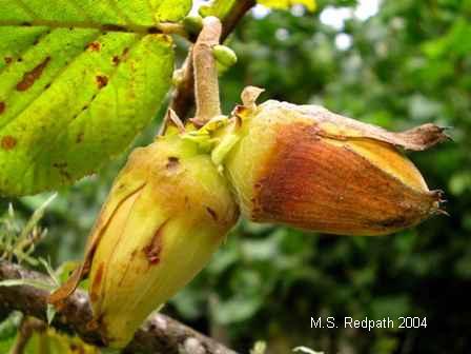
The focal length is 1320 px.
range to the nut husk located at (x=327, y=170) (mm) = 177
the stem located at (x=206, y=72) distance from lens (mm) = 191
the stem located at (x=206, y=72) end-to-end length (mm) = 16
